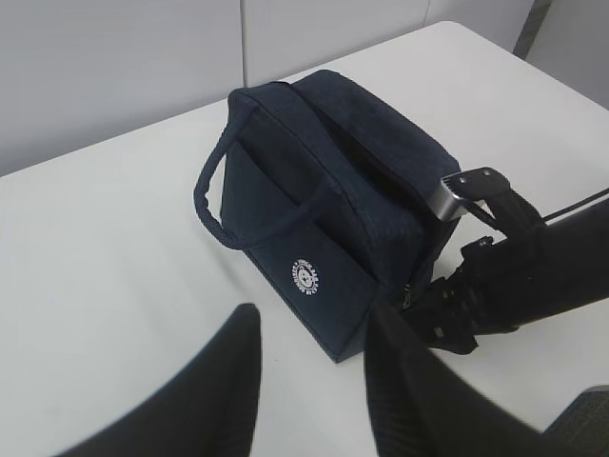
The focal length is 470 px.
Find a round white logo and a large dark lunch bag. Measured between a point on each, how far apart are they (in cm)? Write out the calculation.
Round white logo: at (303, 271), depth ~ 42.2 cm
Large dark lunch bag: at (333, 175), depth ~ 33.7 cm
Difference across the image ~ 8.3 cm
Depth difference = 42.2 - 33.7 = 8.5 cm
Distance = sqrt(difference across the image**2 + depth difference**2) = sqrt(8.3**2 + 8.5**2) = 11.9 cm
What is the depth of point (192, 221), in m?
0.543
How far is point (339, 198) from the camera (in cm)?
33.7
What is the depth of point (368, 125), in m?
0.403
